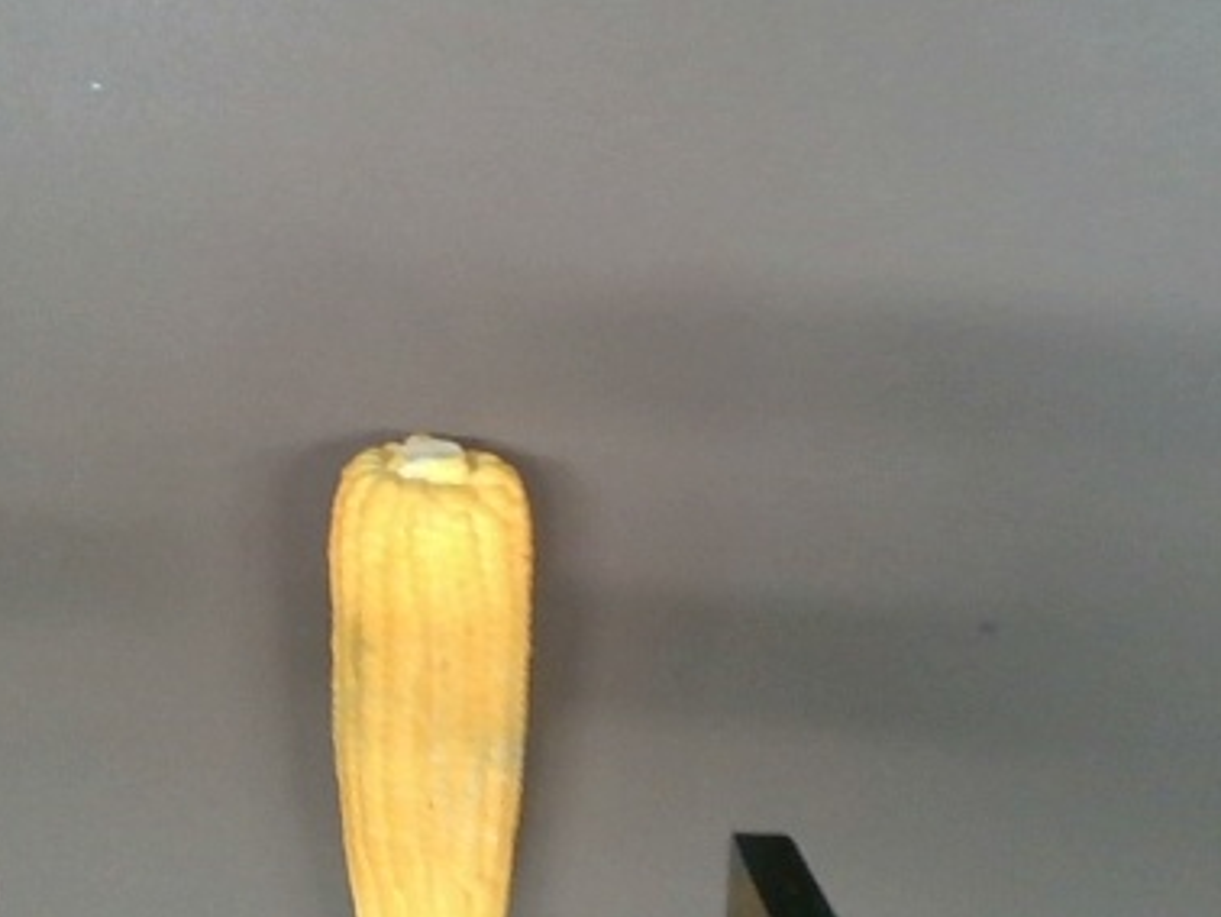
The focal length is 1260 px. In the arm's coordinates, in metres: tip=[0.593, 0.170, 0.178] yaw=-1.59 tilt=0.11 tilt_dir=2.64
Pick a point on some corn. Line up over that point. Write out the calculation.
Corn: at (427, 515)
Going straight down, the gripper lands at: (432, 537)
Gap right in the picture ≈ -0.001 m
Gap up in the picture ≈ 0.005 m
Picture right, in the arm's axes = (cos(yaw), sin(yaw)) = (cos(-1.59), sin(-1.59)) = (-0.019, -1.000)
Picture up, in the arm's axes = (-sin(yaw), cos(yaw)) = (1.000, -0.019)
Move = gap right × picture right + gap up × picture up = -0.001 × (-0.019, -1.000) + 0.005 × (1.000, -0.019) = (0.005, 0.001) m
New position = tip + move = (0.593, 0.170) + (0.005, 0.001) = (0.598, 0.171) m
Distance to move = √(0.005² + 0.001²) = 0.005 m
Lined up before the move (within 0.02 m)? 0.005 < 0.02, so yes
